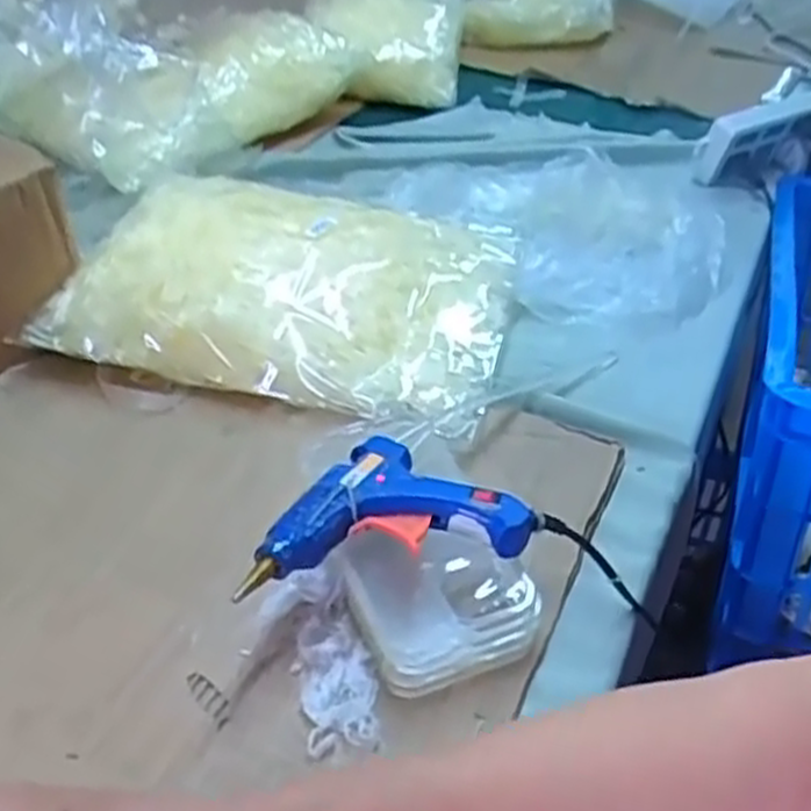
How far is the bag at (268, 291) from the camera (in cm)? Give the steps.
Edge pixels: (73, 274), (499, 357)
True size ≈ 30.6 cm
Size in pixels = √((499 − 73)² + (357 − 274)²) = 434 px
Focal length ≈ 930 px
Distance from the camera = focal length × true size / size in pixels = 930 × 30.6 / 434 = 65.6 cm
